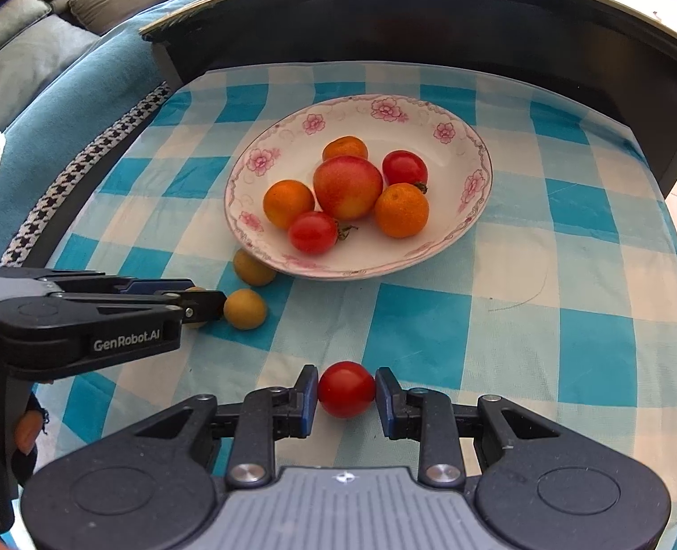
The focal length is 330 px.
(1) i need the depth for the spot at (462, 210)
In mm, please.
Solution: approximately 190mm
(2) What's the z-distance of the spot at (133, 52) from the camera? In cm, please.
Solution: approximately 31.4cm
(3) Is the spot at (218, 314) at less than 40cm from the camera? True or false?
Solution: true
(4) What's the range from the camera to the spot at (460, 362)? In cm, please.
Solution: approximately 16.6cm
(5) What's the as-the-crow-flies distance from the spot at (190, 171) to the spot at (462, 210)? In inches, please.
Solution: approximately 10.2in
